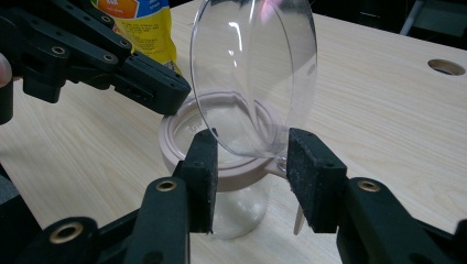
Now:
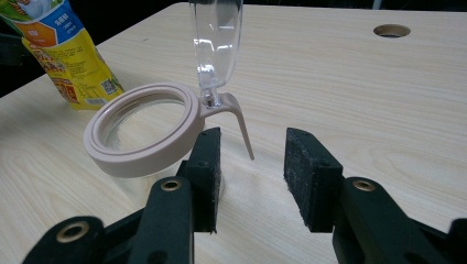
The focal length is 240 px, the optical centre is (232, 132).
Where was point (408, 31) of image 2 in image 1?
[462, 70]
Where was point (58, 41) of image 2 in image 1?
[137, 14]
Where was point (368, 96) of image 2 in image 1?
[426, 129]
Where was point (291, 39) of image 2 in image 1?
[345, 55]
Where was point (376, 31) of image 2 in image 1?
[429, 64]
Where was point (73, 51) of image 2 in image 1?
[149, 27]
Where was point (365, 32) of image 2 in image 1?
[419, 63]
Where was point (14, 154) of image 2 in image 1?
[63, 118]
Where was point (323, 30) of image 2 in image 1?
[376, 52]
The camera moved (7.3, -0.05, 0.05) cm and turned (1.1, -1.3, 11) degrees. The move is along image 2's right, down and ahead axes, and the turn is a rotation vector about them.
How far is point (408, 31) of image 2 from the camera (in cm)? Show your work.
Match in image 1: (462, 70)
Lens distortion: small
With the camera's turn undone = (462, 70) rotated by (-1.1, 1.3, -11) degrees = (455, 30)
Shift in x = 455 - 408 = 47 px
Pixels from centre = 455 - 232 = 223 px
Depth = (focal length * move right - pixels from centre * move ahead) / shift = (240 * 7.3 - 223 * 0.05) / 47 = (1752 - 11.15) / 47 = 1740.85 / 47 = 37.0 cm
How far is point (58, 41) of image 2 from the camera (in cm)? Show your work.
Match in image 1: (137, 14)
Lens distortion: small
With the camera's turn undone = (137, 14) rotated by (-1.1, 1.3, -11) degrees = (124, 40)
Shift in x = 124 - 58 = 66 px
Pixels from centre = 124 - 232 = -108 px
Depth = (focal length * move right - pixels from centre * move ahead) / shift = (240 * 7.3 - (-108) * 0.05) / 66 = (1752 - (-5.4)) / 66 = 1757.4 / 66 = 26.6 cm
